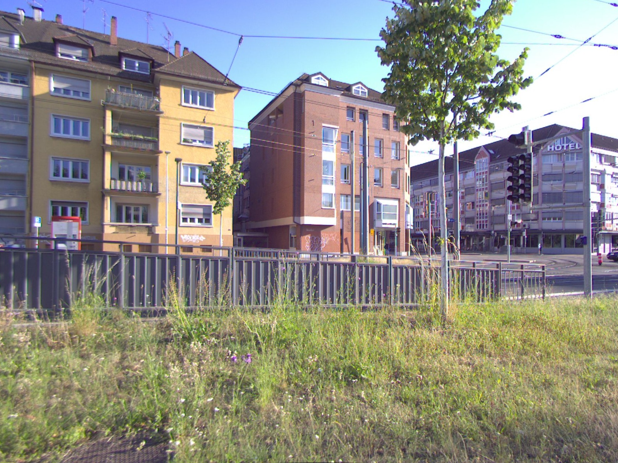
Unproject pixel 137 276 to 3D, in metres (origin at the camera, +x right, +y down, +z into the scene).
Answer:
(-2.25, 0.57, 5.06)

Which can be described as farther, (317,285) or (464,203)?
(464,203)

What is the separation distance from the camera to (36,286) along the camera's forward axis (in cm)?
459

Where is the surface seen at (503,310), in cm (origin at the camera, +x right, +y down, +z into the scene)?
(349, 137, 671)

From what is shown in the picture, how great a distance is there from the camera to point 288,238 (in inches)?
1643

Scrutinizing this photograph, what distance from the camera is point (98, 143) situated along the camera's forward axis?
32350 mm

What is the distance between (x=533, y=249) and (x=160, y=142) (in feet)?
194

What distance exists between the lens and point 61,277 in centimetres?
466

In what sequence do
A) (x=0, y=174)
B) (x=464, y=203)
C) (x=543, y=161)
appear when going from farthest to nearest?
(x=464, y=203) → (x=543, y=161) → (x=0, y=174)

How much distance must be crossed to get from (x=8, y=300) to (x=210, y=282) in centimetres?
226

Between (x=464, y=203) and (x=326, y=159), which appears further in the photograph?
(x=464, y=203)

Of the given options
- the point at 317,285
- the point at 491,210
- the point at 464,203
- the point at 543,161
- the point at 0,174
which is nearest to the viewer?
the point at 317,285

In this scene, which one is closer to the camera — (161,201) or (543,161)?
(161,201)

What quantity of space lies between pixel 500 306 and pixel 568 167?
66202 mm

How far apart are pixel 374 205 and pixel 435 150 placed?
3793cm

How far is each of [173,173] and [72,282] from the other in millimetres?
29449

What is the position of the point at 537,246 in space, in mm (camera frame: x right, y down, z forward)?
(36465, 2307, 59552)

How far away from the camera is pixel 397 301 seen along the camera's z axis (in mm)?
6683

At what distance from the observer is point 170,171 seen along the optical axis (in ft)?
106

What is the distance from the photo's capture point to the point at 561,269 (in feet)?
61.0

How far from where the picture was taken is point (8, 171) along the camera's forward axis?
30.7 meters

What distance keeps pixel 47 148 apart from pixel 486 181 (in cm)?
6767

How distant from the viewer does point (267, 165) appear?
45.4 meters
